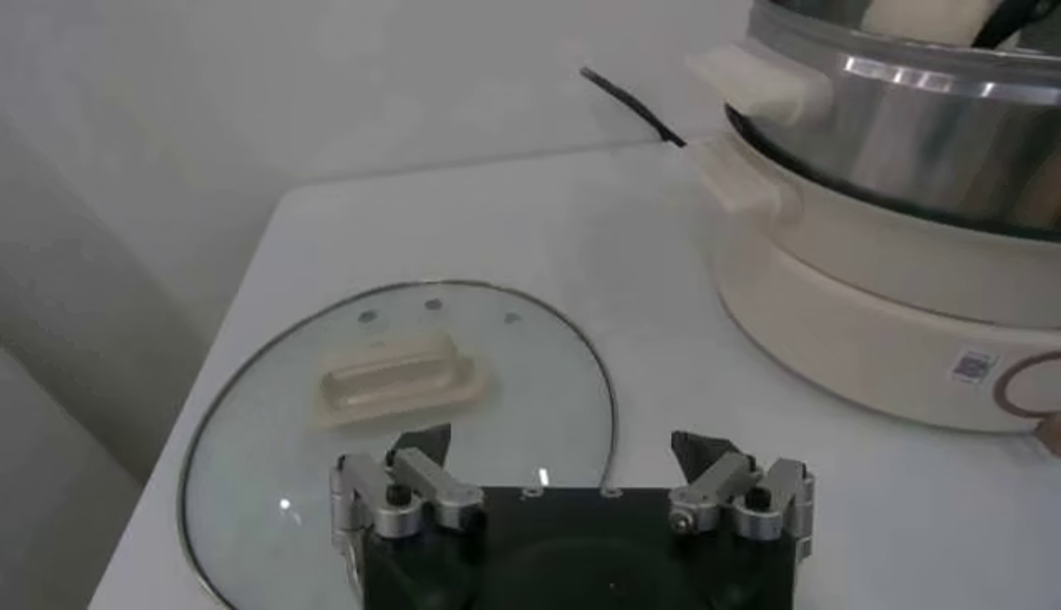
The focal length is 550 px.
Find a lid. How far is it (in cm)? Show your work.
Pixel: (532, 425)
Endpoints: (182, 540), (582, 335)
Span in pixels = √((582 - 182)² + (540 - 335)²) = 449 px
Actual span ≈ 27.8 cm
Depth = focal length × actual span / span in pixels = 550 × 27.8 / 449 = 34.1 cm
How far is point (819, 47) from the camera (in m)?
0.270
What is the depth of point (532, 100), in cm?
60.3
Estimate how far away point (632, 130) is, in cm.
64.7
